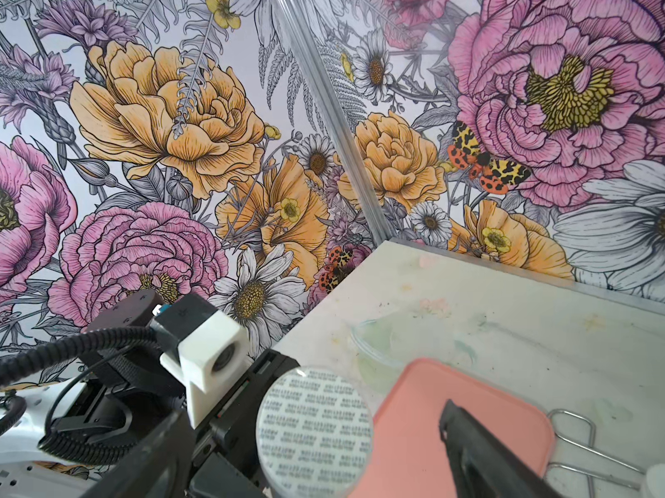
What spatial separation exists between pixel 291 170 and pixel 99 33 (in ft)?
1.406

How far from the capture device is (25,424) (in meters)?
0.224

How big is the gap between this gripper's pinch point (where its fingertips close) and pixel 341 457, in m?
0.030

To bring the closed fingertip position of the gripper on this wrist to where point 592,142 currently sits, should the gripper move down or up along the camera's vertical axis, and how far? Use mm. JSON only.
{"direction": "up", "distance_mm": 193}

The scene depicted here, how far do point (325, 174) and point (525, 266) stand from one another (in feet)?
1.715

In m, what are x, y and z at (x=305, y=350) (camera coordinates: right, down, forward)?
(-0.069, 0.239, 0.691)

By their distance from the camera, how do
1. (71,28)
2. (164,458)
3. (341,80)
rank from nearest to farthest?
(164,458)
(71,28)
(341,80)

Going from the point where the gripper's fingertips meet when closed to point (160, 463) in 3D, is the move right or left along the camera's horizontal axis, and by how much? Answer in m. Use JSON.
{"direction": "left", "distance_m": 0.041}

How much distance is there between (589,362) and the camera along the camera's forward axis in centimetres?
42.6

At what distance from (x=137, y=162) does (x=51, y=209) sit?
0.169 metres

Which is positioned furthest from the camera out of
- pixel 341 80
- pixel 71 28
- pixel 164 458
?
pixel 341 80

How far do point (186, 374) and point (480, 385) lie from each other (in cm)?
46.4

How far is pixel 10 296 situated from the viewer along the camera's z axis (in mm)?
483

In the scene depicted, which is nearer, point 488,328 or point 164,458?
point 164,458

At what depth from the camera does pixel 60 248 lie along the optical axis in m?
0.513

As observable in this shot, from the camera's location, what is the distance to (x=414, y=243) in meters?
0.837

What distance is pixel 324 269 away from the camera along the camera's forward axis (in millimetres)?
855

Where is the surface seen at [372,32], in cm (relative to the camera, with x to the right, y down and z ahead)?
(7.7, -39.7, 56.8)

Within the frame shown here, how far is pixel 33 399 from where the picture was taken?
0.790 feet

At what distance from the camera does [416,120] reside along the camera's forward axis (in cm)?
61.1

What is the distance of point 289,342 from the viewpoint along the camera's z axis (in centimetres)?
73.9

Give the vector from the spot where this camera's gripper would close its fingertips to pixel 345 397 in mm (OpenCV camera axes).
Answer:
(10, 9, 33)

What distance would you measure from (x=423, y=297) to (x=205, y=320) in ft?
1.908

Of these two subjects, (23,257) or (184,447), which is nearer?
(184,447)

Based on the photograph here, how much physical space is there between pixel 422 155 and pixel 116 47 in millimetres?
635

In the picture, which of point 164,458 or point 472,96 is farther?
point 472,96

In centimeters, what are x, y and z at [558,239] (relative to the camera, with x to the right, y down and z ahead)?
(41.3, -1.6, 53.2)
